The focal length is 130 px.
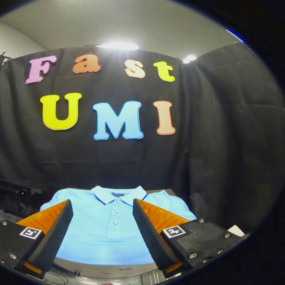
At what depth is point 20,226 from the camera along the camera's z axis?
40mm

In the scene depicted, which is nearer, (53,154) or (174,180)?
(53,154)

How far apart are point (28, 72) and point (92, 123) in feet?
2.681

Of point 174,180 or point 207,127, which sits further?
point 174,180

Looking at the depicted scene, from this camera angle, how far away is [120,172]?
929 millimetres

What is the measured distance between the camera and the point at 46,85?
2.348 feet

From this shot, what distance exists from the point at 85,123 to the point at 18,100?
2.052 ft

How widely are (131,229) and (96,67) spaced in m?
1.154

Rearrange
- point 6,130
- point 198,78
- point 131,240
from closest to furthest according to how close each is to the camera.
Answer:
point 131,240 < point 6,130 < point 198,78

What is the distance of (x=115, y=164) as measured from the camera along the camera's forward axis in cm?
91.8

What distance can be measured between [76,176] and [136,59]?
126.2cm

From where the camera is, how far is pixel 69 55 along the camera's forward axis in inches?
29.63

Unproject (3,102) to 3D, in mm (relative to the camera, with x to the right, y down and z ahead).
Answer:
(-1039, -403, 510)

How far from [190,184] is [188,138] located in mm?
408

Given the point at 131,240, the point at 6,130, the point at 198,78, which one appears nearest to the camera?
the point at 131,240

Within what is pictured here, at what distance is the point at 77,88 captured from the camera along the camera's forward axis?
2.679 feet

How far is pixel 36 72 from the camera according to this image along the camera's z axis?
25.66 inches

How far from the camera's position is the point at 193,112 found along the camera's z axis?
0.982 metres

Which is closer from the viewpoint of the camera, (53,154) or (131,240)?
(131,240)

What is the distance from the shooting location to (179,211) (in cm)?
28.6

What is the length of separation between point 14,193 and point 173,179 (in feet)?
3.523

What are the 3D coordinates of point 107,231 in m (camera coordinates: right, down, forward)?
(-0.057, 0.214, 0.204)

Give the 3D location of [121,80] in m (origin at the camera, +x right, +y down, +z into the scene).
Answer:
(-0.131, -0.552, 0.901)
